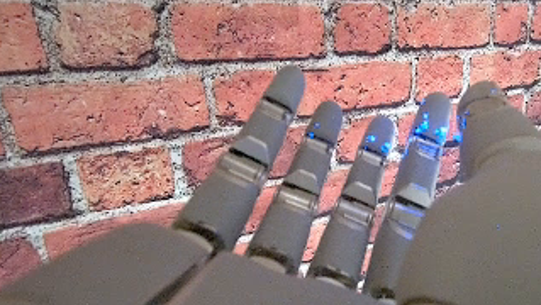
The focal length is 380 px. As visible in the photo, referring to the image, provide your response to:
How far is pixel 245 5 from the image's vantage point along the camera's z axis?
460 millimetres

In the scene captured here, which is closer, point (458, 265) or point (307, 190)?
point (458, 265)

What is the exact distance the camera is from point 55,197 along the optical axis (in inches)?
17.92

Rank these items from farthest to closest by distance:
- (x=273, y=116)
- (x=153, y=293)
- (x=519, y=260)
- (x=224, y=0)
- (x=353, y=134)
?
(x=353, y=134)
(x=224, y=0)
(x=273, y=116)
(x=153, y=293)
(x=519, y=260)

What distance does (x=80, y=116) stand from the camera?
1.461 ft

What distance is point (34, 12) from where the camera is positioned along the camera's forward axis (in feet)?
1.38

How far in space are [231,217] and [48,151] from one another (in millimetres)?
391

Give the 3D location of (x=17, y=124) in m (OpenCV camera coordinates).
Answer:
(-0.232, -0.021, 0.435)

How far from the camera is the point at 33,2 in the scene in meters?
0.42

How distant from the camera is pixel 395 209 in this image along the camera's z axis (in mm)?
125

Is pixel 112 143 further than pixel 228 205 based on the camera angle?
Yes

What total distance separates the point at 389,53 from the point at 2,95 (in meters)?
0.42

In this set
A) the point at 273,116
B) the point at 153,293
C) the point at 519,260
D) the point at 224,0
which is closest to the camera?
the point at 519,260

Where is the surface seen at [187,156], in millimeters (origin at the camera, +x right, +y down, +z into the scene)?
(-90, 7, 477)

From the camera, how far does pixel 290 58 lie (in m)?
0.48

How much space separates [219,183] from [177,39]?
0.36 m

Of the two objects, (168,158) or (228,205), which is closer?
(228,205)

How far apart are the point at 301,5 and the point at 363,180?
384 mm

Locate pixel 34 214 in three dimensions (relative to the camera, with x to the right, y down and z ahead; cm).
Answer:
(-23.2, 6.2, 45.4)

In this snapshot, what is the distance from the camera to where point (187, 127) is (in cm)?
47.1

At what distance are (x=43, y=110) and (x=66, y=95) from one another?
0.03 meters

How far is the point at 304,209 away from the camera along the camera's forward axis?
0.405ft

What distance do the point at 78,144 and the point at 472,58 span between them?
537mm
